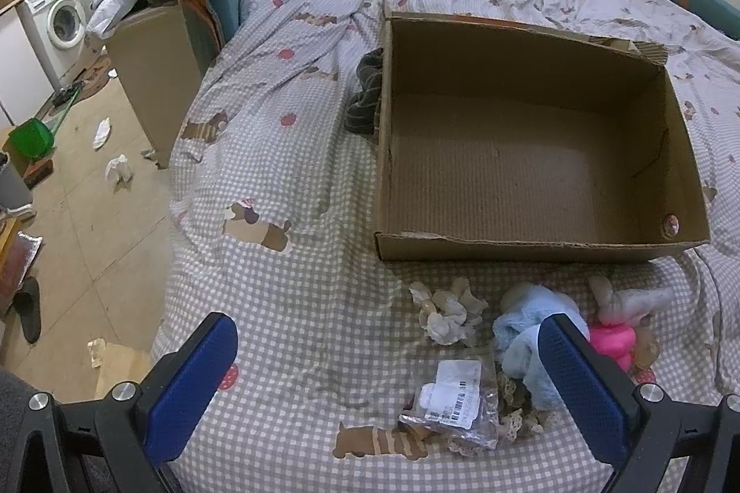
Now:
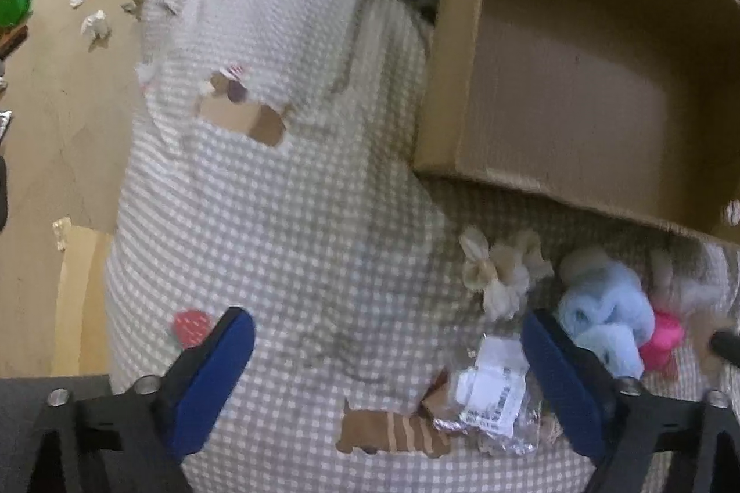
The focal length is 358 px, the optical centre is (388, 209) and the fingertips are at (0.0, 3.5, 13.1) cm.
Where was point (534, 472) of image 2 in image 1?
[510, 472]
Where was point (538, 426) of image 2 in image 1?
[497, 424]
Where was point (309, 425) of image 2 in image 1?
[311, 439]
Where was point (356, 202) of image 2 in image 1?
[337, 279]
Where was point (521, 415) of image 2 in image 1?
[480, 416]
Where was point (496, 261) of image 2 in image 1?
[435, 301]
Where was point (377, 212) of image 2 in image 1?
[351, 284]
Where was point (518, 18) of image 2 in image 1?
[447, 132]
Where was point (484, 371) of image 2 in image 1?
[442, 385]
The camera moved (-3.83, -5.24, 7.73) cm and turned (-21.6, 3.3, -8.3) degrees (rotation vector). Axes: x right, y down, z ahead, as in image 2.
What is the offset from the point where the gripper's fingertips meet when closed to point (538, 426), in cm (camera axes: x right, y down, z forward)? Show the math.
Same point in image 1: (497, 424)
Lens distortion: significant, but it mostly cancels in the depth
With the camera's turn undone = (497, 424) rotated by (21.6, -3.3, 8.3) degrees = (443, 277)
Shift in y = 277 - 426 = -149 px
Pixels from centre = 277 - 209 = 68 px
Depth = (focal length * move down - pixels from centre * move ahead) / shift = (358 * (-5.24) - 68 * 7.73) / (-149) = (-1875.92 - 525.64) / (-149) = -2401.56 / (-149) = 16.1 cm
Right of the camera: about 8.4 cm
Down from the camera: about 12.1 cm
From the fingertips = (right, down, depth) - fingertips = (8.4, 12.1, 16.1) - (0.0, 3.5, 13.1) = (8.4, 8.6, 3.0) cm
Between the fingers? no
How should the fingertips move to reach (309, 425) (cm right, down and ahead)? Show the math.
Same point in image 1: (311, 439)
Lens distortion: significant, but it mostly cancels in the depth
With the camera's turn undone = (311, 439) rotated by (21.6, -3.3, 8.3) degrees = (282, 269)
Shift in y = 269 - 425 = -156 px
Pixels from centre = 269 - 209 = 60 px
Depth = (focal length * move down - pixels from centre * move ahead) / shift = (358 * (-5.24) - 60 * 7.73) / (-156) = (-1875.92 - 463.8) / (-156) = -2339.72 / (-156) = 15.0 cm
Right of the camera: about -3.9 cm
Down from the camera: about 10.6 cm
From the fingertips = (right, down, depth) - fingertips = (-3.9, 10.6, 15.0) - (0.0, 3.5, 13.1) = (-3.9, 7.1, 1.9) cm
Between the fingers? no
